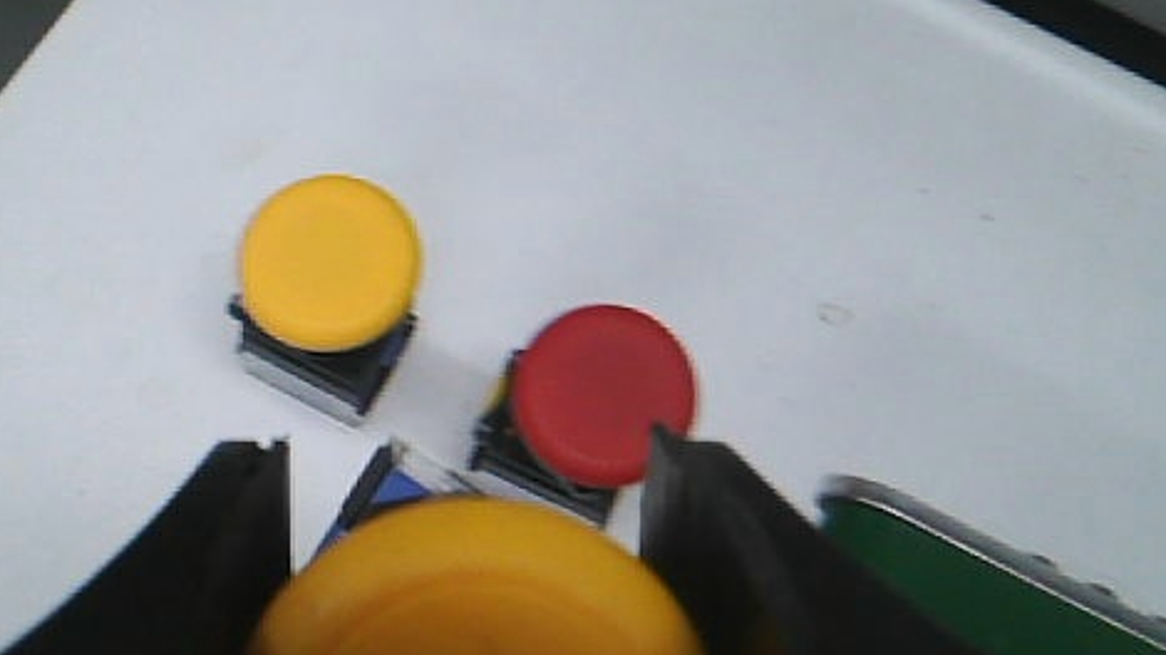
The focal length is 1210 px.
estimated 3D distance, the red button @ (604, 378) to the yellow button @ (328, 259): 62 mm
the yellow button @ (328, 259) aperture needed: 37 mm
